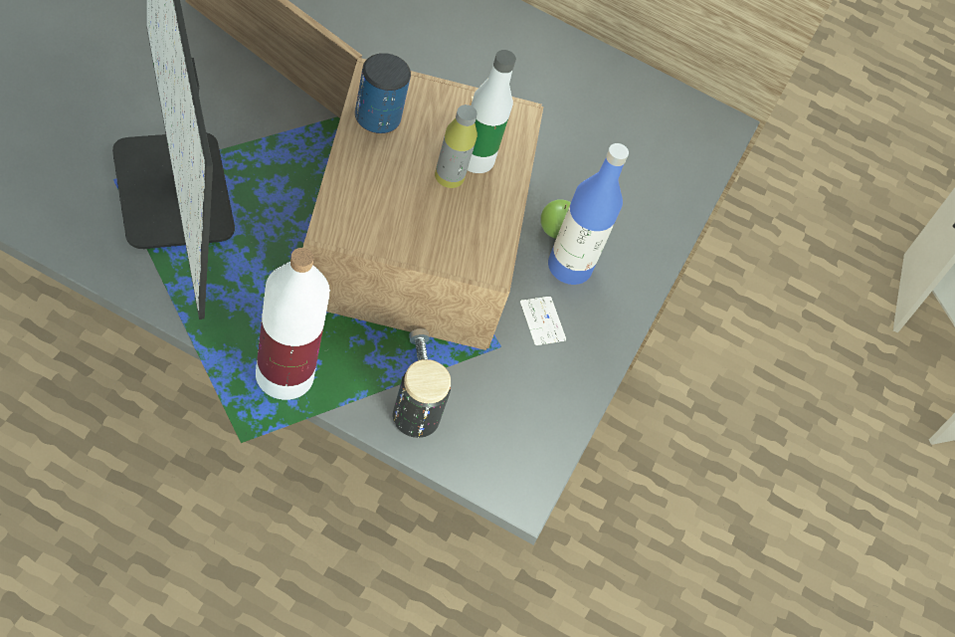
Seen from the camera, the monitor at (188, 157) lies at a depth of 1.99 m.
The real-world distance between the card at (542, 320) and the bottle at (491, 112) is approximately 0.37 m.
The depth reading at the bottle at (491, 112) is 2.12 m.
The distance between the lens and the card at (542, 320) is 2.30 m.
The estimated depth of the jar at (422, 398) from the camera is 2.05 m.
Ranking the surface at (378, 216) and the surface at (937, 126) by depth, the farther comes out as the surface at (937, 126).
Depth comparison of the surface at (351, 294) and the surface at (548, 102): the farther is the surface at (548, 102).
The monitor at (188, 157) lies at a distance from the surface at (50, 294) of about 1.35 m.
